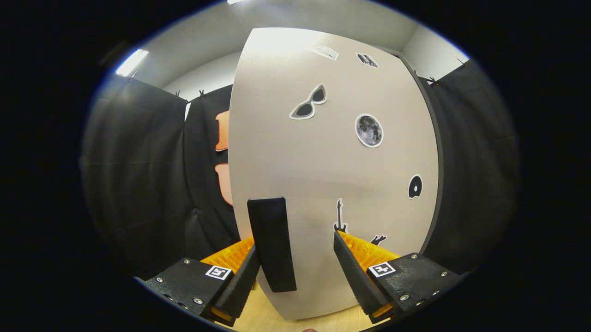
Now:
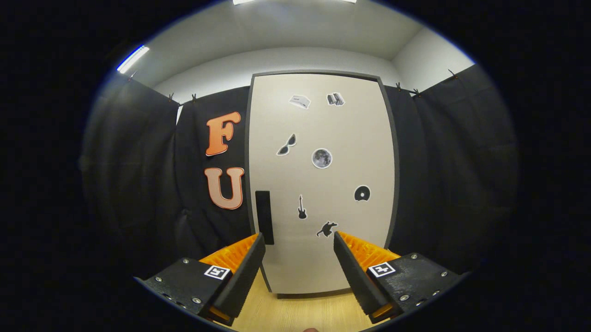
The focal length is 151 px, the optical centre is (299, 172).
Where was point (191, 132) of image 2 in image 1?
[200, 128]
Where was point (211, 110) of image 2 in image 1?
[219, 104]
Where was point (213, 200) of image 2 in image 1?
[225, 198]
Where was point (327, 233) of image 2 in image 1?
hidden
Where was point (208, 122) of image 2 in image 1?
[218, 117]
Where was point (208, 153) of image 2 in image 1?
[217, 148]
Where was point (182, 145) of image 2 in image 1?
[191, 141]
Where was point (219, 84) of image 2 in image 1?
[227, 78]
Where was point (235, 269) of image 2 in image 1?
on the gripper
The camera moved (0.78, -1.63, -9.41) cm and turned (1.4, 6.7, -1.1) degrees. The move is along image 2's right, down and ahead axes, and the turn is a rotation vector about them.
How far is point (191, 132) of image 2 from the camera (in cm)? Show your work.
In image 1: (200, 128)
Lens distortion: too large to triangulate
Estimated depth ≈ 94.0 cm
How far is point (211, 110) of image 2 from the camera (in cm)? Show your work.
In image 1: (219, 104)
Lens distortion: too large to triangulate
Estimated depth ≈ 92.9 cm
